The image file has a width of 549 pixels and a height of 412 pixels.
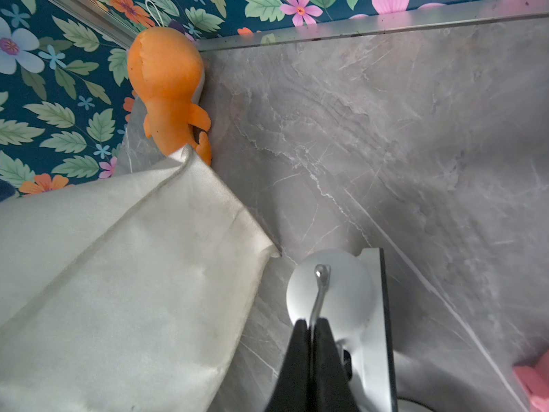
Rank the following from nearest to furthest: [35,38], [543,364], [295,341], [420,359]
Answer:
[295,341], [543,364], [420,359], [35,38]

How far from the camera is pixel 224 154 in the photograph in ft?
1.183

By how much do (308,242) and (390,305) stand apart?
0.327 feet

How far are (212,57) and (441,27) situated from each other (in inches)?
13.87

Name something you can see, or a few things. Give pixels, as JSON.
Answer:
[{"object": "thin wire handle", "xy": [319, 298]}]

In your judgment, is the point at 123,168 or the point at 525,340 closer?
the point at 525,340

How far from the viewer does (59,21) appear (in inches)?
20.62

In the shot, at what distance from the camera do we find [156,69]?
34.7cm

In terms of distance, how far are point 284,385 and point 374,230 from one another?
0.600ft

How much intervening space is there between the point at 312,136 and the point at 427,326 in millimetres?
214

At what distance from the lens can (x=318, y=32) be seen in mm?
302

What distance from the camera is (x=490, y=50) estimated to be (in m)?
0.182

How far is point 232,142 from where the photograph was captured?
1.159 ft

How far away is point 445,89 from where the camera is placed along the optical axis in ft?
0.654

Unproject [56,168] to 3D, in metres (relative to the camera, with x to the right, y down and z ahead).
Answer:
(-0.467, -0.076, 0.565)

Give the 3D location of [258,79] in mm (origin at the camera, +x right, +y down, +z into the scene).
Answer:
(-22, -174, 343)

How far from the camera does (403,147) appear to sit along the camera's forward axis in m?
0.214

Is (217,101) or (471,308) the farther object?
(217,101)
